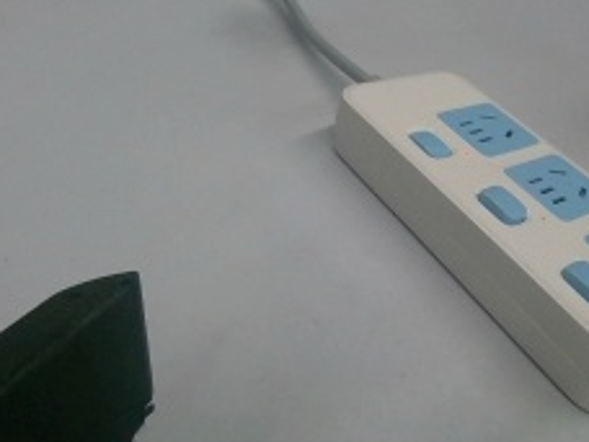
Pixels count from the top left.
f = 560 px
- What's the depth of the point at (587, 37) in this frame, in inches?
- 15.9 inches
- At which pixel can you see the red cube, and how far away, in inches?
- No red cube in view, so I can't say.
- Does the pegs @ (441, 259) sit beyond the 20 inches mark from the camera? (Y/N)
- The camera can't see the pegs from here.
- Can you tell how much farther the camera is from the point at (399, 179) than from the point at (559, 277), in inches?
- 2.0 inches
